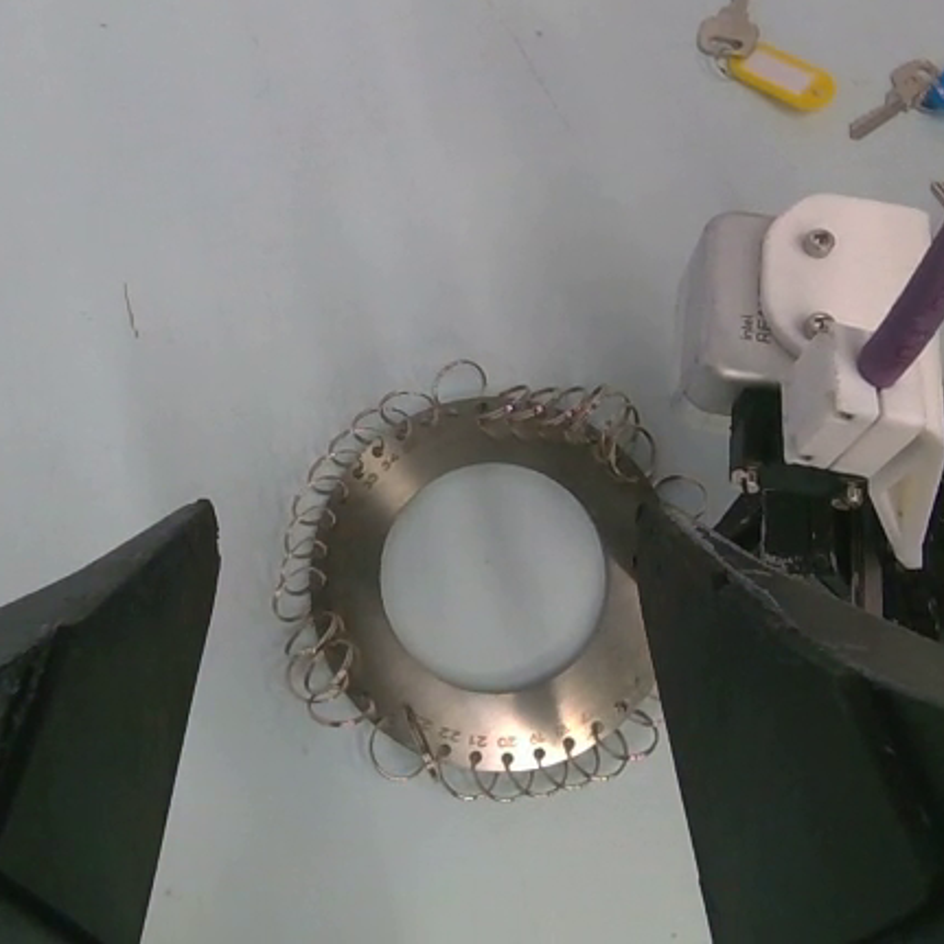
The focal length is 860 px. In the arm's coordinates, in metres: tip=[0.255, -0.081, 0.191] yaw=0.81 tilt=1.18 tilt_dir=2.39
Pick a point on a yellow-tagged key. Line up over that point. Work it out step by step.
Yellow-tagged key: at (767, 68)
Spot straight below the gripper: (441, 612)
Offset right in the picture ~ 0.147 m
Offset up in the picture ~ 0.233 m
Picture right, in the arm's axes = (cos(yaw), sin(yaw)) = (cos(0.81), sin(0.81)) = (0.689, 0.724)
Picture up, in the arm's axes = (-sin(yaw), cos(yaw)) = (-0.724, 0.689)
Move = offset right * picture right + offset up * picture up = 0.147 * (0.689, 0.724) + 0.233 * (-0.724, 0.689) = (-0.067, 0.267) m
Target = tip + move = (0.255, -0.081) + (-0.067, 0.267) = (0.188, 0.186) m
Distance to move = sqrt((-0.067)**2 + 0.267**2) = 0.275 m
Already lined up (within 0.02 m)? 0.275 >= 0.02, so no
